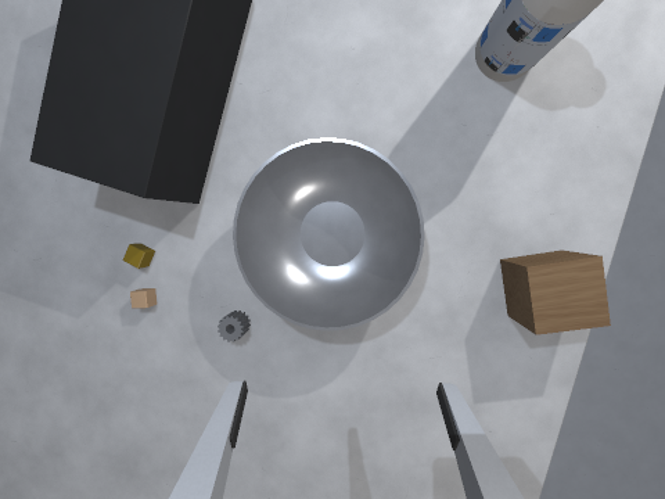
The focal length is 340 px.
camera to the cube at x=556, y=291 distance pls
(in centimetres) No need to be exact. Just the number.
28

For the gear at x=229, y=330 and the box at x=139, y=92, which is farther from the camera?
gear

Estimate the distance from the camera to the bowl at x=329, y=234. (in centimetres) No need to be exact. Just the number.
35

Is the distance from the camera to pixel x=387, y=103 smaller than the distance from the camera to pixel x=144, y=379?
Yep.

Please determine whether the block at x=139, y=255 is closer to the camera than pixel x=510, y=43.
Nope.

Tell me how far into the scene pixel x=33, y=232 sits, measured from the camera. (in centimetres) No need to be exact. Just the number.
39

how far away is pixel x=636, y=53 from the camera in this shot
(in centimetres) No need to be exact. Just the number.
31

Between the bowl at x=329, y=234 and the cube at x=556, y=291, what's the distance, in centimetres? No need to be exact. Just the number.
21

